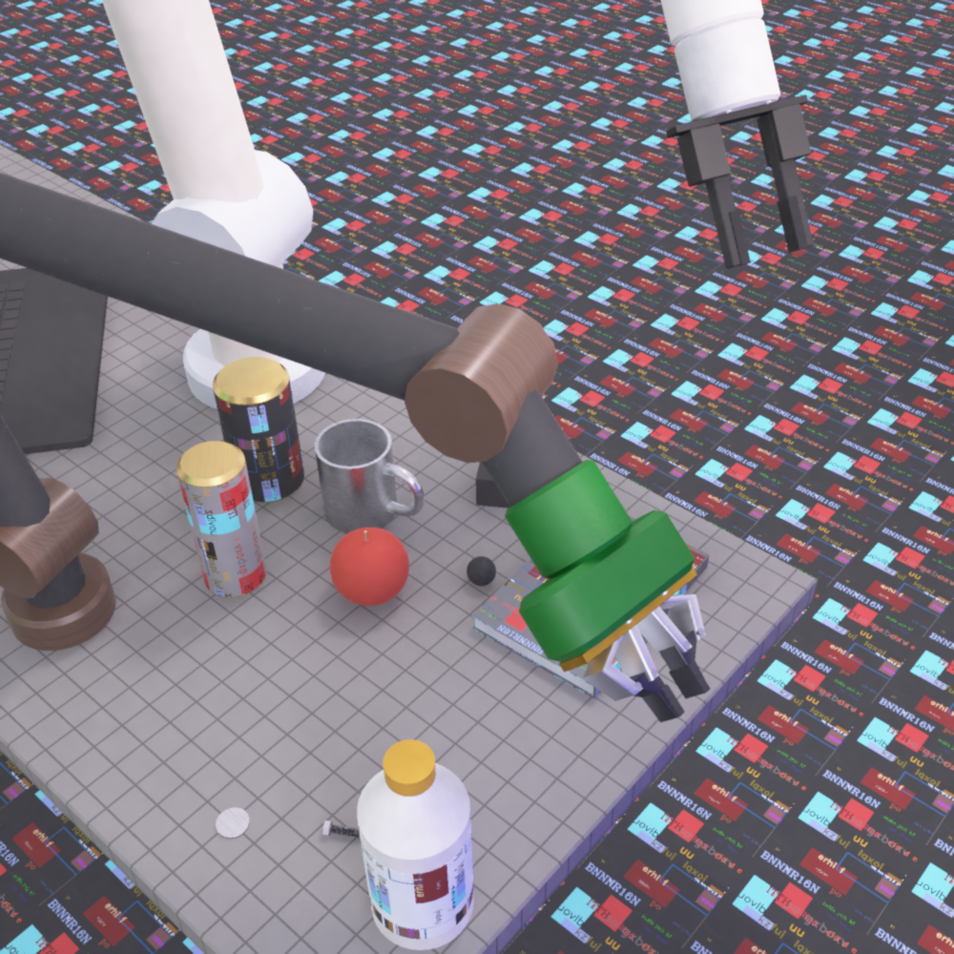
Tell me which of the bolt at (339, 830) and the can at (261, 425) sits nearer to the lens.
the bolt
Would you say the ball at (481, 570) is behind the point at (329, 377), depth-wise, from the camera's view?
no
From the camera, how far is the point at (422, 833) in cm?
around 68.9 cm
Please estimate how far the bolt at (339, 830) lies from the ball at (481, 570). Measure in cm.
around 25.2 cm
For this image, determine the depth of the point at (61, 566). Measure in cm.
around 91.6 cm
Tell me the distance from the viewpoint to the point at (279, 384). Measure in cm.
around 101.2 cm
